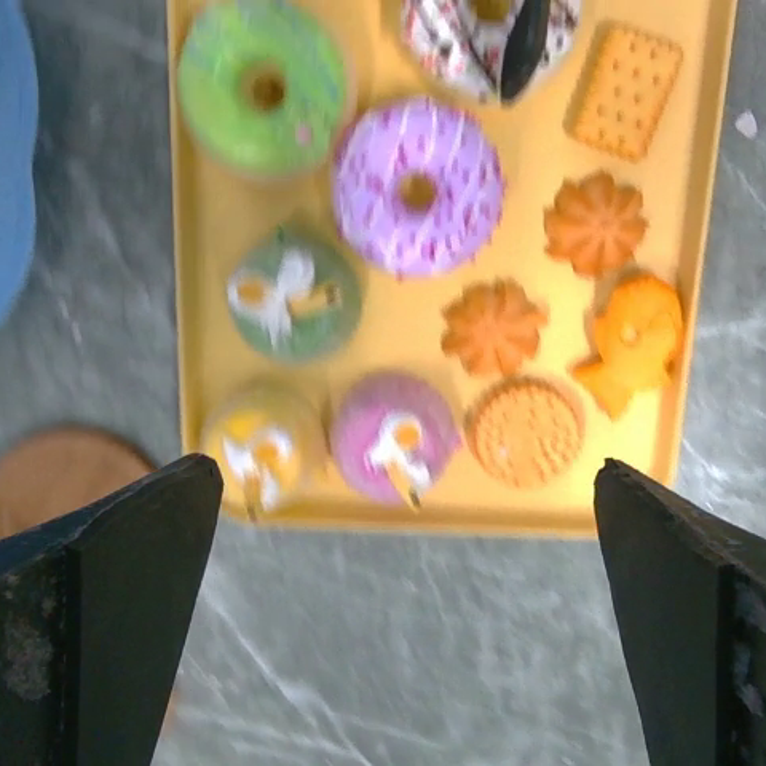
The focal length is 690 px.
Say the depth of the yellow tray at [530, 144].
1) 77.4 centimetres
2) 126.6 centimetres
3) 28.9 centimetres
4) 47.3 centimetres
3
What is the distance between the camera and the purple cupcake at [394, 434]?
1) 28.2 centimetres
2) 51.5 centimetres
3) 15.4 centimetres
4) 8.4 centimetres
1
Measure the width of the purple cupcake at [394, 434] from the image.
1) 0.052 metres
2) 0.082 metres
1
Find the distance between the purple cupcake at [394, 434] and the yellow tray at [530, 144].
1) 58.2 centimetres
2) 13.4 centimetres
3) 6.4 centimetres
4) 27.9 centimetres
2
